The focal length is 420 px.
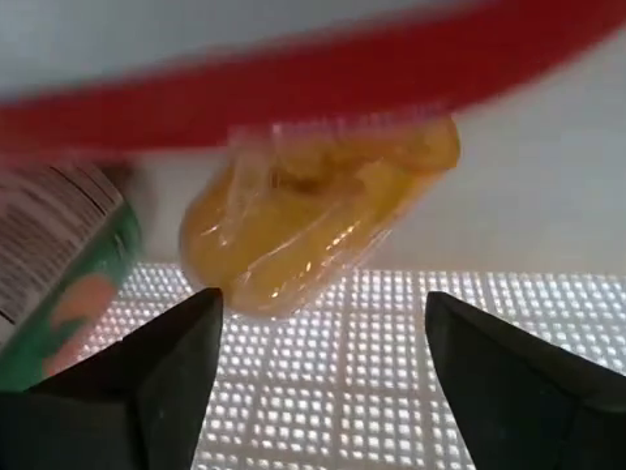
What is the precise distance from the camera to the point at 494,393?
0.079 metres

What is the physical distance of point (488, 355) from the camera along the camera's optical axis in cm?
8.1

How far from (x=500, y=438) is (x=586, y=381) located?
0.068 ft

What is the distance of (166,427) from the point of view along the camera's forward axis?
2.74 inches

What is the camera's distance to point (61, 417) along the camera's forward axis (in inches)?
1.63

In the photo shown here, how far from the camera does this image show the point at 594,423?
0.058 m

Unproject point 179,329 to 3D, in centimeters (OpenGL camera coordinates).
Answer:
(-2.5, -1.8, -7.9)

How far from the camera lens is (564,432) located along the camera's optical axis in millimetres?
63

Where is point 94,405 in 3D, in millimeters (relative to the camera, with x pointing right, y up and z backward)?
(-26, -20, -48)

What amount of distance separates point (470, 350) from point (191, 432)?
0.058 meters

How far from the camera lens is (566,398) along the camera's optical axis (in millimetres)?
62

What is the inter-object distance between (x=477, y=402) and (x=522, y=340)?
16 mm

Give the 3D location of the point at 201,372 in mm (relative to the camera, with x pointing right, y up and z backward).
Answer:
(-23, -29, -86)

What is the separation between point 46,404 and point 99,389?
0.019 metres

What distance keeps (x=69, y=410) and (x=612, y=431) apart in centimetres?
6.5

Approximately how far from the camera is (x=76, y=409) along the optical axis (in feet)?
0.143

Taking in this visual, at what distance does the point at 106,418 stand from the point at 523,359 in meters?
0.065

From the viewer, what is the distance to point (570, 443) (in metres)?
0.062
